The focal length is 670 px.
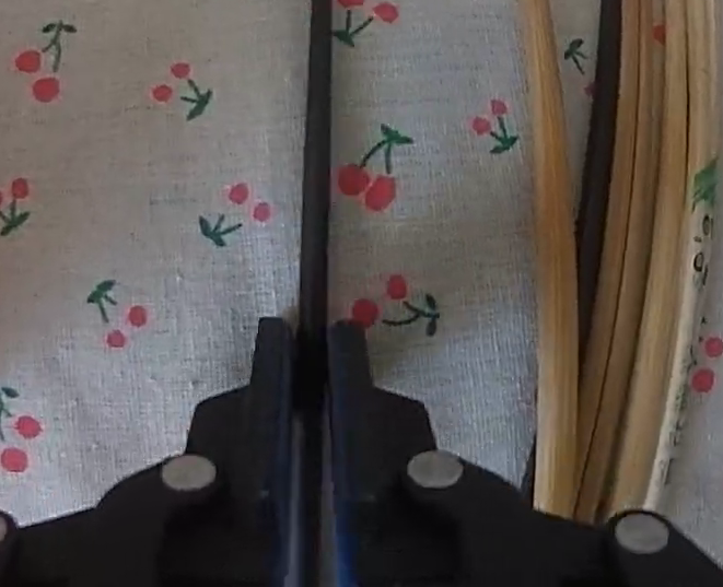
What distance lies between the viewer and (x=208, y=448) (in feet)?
0.284

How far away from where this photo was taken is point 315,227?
12.9 centimetres

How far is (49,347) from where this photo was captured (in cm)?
12.3

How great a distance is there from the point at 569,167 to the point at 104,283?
99 mm

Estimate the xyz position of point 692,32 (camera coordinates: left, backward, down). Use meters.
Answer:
(-0.084, -0.144, -0.061)

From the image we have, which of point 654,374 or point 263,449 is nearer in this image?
point 263,449

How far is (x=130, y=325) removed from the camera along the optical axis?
12.6 cm

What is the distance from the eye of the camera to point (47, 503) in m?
0.121

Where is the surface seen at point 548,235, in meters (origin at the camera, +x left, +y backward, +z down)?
(-0.037, -0.131, -0.011)

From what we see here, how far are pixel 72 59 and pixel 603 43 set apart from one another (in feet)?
0.391

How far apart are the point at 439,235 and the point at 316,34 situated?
4.9cm

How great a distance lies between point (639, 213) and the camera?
138mm

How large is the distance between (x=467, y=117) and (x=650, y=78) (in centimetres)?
4.7

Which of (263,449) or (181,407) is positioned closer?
(263,449)

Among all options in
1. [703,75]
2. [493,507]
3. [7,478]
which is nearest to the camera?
[493,507]

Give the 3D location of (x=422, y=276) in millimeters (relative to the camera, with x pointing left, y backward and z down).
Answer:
(-12, -134, -3)

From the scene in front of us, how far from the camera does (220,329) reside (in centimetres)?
12.8

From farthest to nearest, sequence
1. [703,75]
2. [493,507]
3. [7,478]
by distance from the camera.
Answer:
[703,75], [7,478], [493,507]

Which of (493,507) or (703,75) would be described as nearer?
(493,507)

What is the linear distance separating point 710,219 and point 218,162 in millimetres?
109

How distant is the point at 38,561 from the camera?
67mm

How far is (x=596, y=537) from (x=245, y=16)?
0.386 feet

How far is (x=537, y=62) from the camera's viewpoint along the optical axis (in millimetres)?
135
